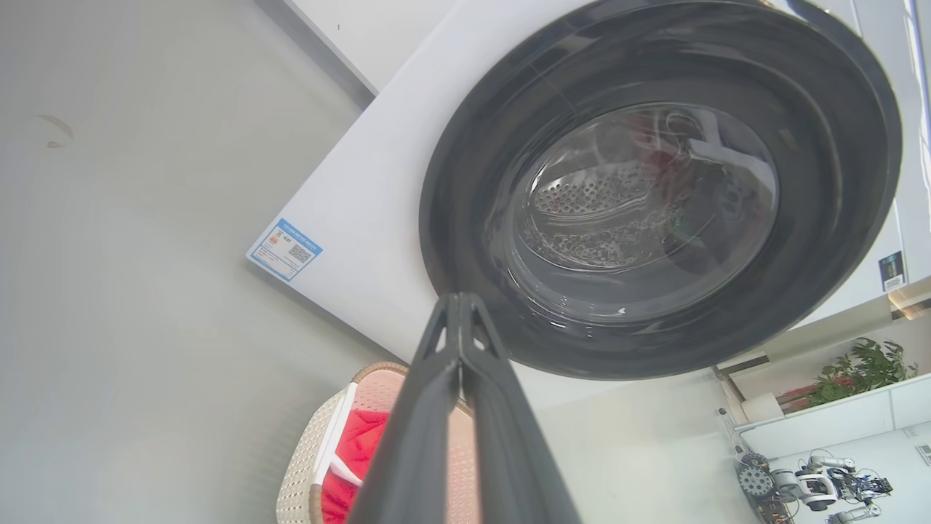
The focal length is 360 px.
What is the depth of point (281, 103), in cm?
79.4
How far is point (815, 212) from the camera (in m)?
0.331
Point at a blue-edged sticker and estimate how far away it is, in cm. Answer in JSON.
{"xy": [286, 252], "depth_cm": 51.8}
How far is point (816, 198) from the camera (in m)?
0.323
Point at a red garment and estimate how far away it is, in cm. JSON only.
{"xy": [364, 430], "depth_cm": 52.5}
